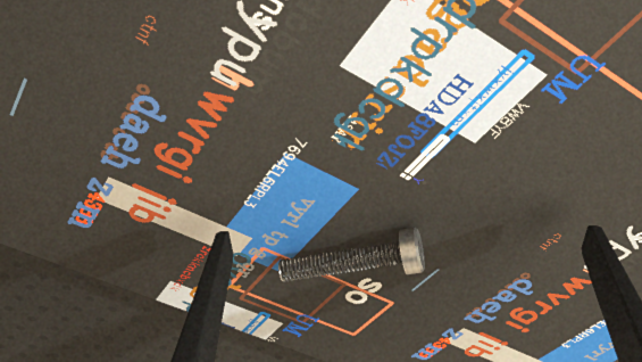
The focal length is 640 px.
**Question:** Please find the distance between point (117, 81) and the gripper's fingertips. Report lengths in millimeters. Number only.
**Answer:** 73

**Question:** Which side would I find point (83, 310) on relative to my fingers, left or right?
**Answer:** left

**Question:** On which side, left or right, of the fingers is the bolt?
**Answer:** left

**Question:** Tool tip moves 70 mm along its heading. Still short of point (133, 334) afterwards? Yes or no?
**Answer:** no

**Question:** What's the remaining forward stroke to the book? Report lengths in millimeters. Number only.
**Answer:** 11

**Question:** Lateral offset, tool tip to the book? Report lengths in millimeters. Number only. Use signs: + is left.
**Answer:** 8

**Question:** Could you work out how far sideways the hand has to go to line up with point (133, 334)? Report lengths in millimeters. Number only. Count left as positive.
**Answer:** 91

